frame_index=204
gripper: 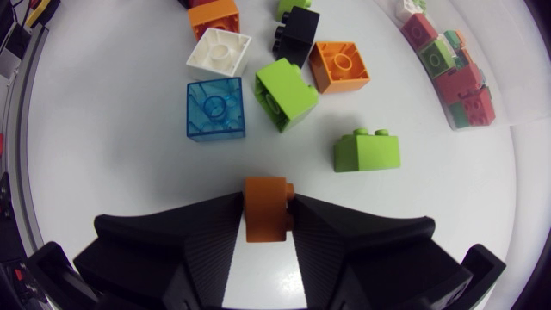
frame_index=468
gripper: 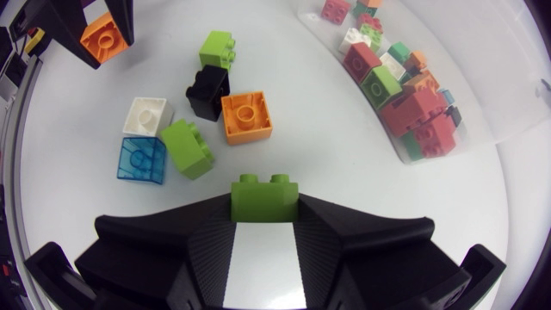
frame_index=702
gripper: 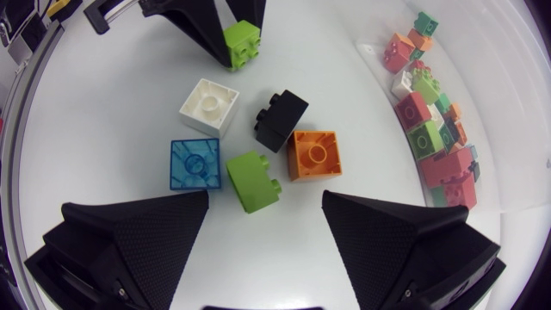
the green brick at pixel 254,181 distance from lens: 106 millimeters
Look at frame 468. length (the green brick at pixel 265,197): 30 millimeters
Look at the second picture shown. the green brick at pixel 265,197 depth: 84 millimeters
